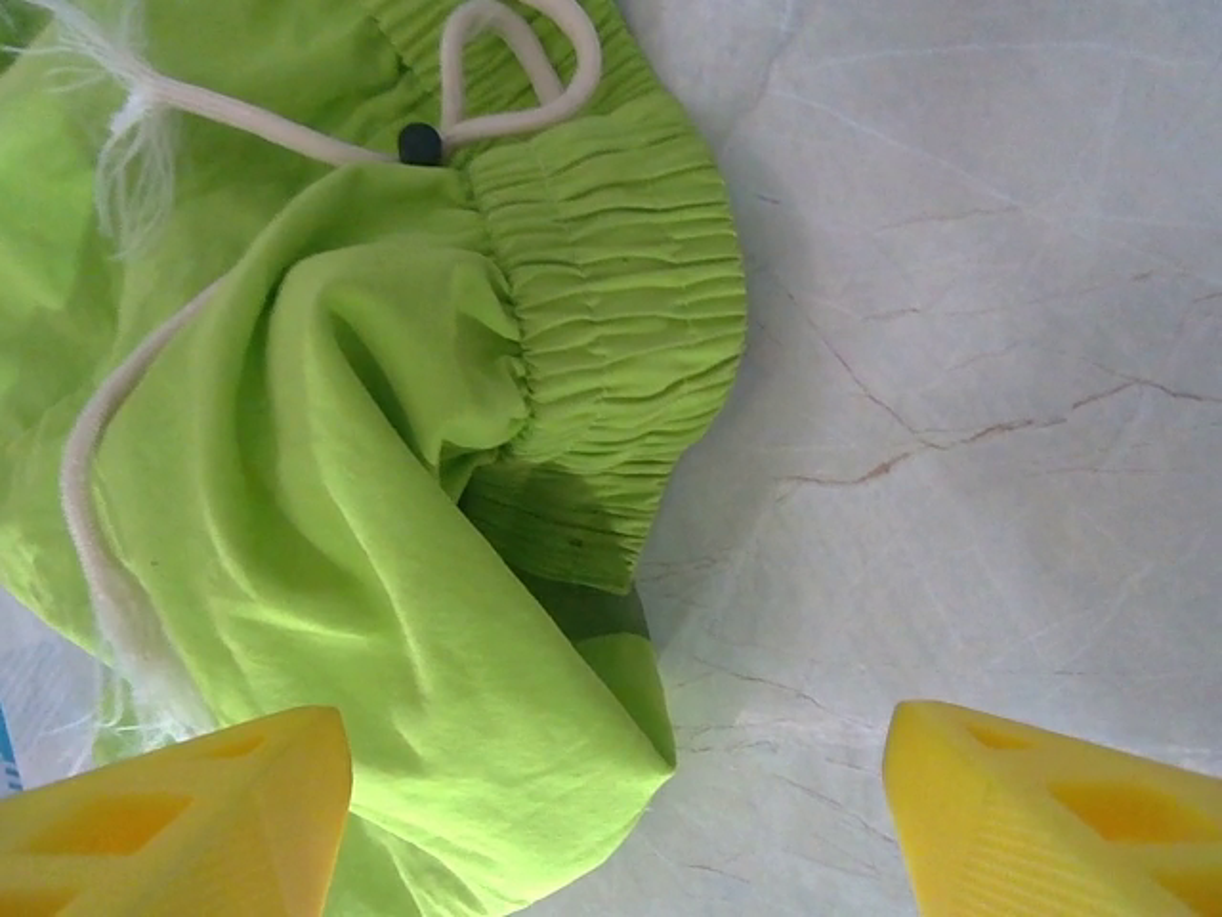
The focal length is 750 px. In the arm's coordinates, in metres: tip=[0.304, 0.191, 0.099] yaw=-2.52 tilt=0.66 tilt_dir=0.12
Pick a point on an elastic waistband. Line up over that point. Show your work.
Elastic waistband: at (611, 266)
Where the gripper would land: (836, 568)
Gap right in the picture ≈ -0.030 m
Gap up in the picture ≈ 0.063 m
Picture right, in the arm's axes = (cos(yaw), sin(yaw)) = (cos(-2.52), sin(-2.52)) = (-0.813, -0.582)
Picture up, in the arm's axes = (-sin(yaw), cos(yaw)) = (0.582, -0.813)
Move = gap right * picture right + gap up * picture up = -0.030 * (-0.813, -0.582) + 0.063 * (0.582, -0.813) = (0.061, -0.034) m
Target = tip + move = (0.304, 0.191) + (0.061, -0.034) = (0.365, 0.157) m
Distance to move = sqrt(0.061^2 + (-0.034)^2) = 0.070 m
Lined up before moving (within 0.02 m)? 0.070 >= 0.02, so no
